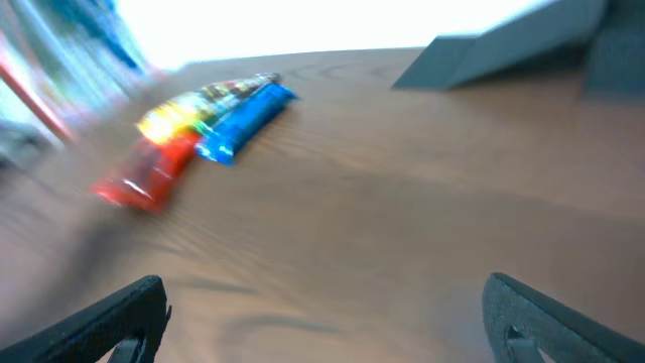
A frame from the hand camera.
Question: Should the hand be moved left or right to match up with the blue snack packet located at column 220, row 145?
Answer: Left

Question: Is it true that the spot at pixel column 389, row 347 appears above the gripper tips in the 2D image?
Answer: No

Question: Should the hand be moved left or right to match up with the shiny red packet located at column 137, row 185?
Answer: Left

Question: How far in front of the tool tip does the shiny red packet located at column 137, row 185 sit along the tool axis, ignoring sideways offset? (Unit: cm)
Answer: Approximately 32.5 centimeters

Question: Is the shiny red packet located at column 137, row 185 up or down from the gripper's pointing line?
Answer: Down

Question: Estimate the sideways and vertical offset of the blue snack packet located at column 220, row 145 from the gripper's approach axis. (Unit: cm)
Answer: 14.5 centimeters to the left and 7.8 centimeters down

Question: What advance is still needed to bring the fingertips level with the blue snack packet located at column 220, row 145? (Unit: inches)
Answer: Approximately 14.7 inches

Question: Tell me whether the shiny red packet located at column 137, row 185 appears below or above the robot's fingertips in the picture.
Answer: Above

